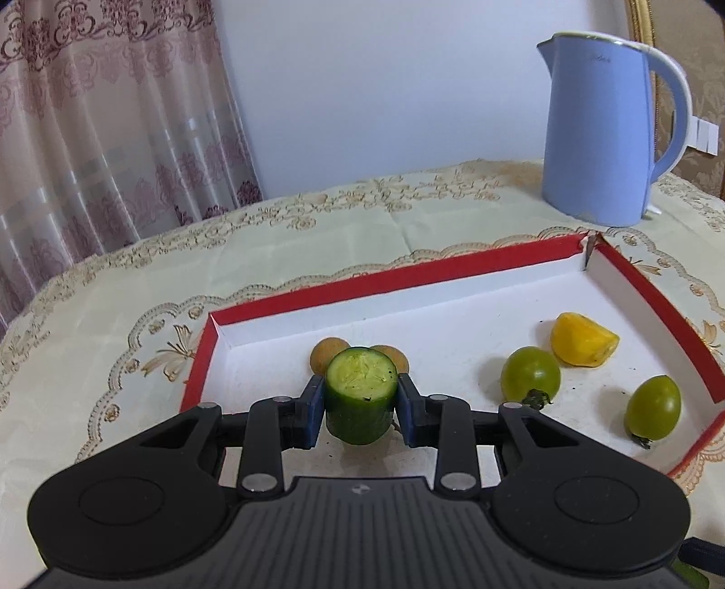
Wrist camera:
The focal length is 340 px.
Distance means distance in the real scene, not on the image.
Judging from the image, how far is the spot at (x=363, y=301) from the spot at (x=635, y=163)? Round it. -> about 0.36 meters
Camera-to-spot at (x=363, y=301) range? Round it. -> about 0.24 meters
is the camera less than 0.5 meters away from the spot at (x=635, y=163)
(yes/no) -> yes
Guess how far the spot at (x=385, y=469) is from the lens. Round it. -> about 0.16 meters
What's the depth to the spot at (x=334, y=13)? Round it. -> about 0.76 meters
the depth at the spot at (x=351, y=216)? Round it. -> about 0.40 meters
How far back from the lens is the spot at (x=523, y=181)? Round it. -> about 0.43 meters
